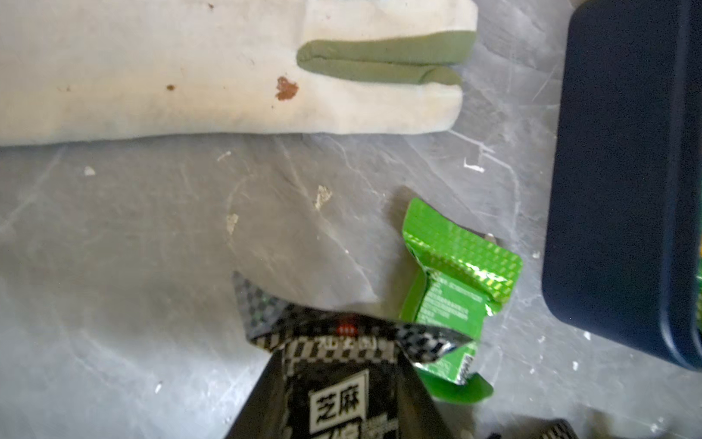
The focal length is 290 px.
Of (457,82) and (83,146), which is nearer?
(83,146)

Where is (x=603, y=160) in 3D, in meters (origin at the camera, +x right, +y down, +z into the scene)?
(0.128, -0.029, 0.154)

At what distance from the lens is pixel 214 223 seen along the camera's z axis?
128 millimetres

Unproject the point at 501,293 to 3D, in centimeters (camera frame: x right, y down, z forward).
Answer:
(7.7, 3.5, 15.7)

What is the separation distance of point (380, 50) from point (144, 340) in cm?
16.3

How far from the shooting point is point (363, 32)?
0.454ft

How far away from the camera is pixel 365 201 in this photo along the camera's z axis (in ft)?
0.480

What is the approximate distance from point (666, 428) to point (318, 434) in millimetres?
252

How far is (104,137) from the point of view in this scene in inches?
4.39

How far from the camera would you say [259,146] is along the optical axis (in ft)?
0.435

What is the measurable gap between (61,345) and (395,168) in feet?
0.537

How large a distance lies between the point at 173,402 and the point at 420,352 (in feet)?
0.366

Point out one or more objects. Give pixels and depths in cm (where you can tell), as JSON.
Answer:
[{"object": "loose green foil packet", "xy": [456, 276], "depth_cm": 14.9}, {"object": "black checker-print sesame packet", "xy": [335, 405]}]

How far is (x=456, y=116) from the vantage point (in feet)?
0.484

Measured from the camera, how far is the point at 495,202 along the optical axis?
0.166 m

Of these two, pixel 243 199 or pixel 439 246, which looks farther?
pixel 439 246

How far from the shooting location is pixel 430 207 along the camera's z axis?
0.149 m

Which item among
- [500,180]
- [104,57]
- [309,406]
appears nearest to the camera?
[309,406]
